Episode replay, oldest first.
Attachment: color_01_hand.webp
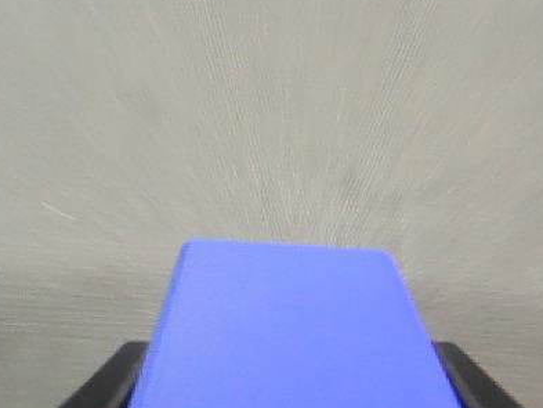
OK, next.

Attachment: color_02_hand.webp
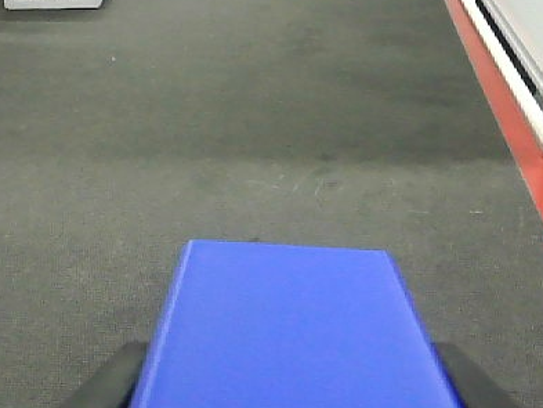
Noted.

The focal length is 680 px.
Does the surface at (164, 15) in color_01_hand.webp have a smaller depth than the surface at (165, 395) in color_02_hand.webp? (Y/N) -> N
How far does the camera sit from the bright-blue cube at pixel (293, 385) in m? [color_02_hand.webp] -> 0.099 meters
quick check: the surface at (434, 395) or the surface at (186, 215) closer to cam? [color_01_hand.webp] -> the surface at (434, 395)
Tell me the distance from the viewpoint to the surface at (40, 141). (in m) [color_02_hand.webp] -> 0.681 meters
